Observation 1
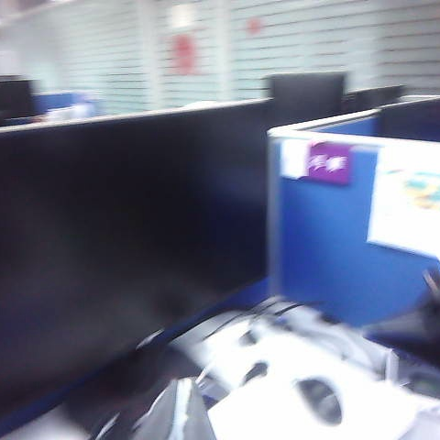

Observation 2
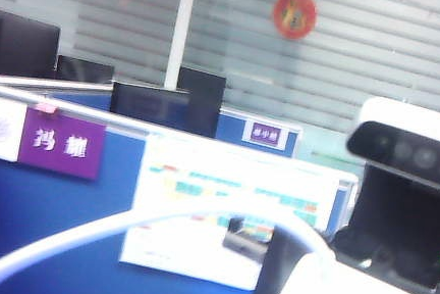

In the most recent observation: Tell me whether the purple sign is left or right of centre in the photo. Left.
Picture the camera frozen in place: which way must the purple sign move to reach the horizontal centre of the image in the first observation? Left.
